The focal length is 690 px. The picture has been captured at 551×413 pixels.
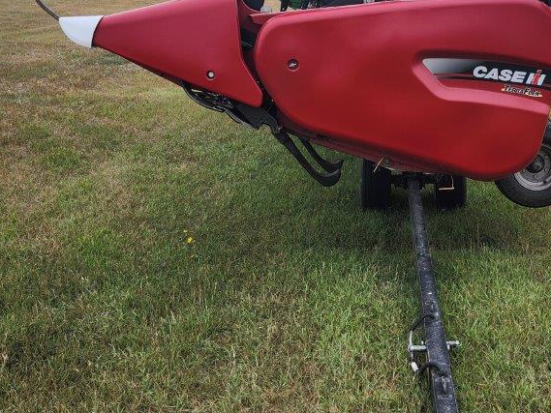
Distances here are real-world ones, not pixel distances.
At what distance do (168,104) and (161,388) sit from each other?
4926 mm

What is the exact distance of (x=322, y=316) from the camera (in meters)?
3.00

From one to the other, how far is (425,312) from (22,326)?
5.29 ft

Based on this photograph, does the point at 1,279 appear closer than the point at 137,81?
Yes

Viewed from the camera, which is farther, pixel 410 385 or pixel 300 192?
pixel 300 192

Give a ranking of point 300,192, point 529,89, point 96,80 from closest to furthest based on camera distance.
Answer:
point 529,89
point 300,192
point 96,80

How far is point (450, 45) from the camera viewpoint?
2862 millimetres

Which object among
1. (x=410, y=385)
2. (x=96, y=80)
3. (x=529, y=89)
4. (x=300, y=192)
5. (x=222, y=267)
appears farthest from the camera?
(x=96, y=80)

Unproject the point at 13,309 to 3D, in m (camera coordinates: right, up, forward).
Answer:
(-1.08, -0.42, 3.19)

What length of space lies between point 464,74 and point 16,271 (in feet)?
7.46

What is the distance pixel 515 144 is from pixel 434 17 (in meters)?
0.71

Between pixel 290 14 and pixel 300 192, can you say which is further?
pixel 300 192

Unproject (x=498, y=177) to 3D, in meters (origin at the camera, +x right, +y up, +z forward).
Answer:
(1.04, 0.13, 3.12)

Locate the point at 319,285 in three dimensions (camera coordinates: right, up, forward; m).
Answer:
(0.21, -0.36, 3.24)

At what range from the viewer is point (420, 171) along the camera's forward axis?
3.20 m

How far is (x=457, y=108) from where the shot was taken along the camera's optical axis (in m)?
2.94

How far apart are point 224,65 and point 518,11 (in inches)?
52.2

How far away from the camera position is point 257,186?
4.65 metres

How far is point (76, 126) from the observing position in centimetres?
634

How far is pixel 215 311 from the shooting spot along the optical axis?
3.07m

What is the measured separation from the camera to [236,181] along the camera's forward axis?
15.7 feet

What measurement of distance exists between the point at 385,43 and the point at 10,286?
78.8 inches

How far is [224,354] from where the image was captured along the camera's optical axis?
2.80m
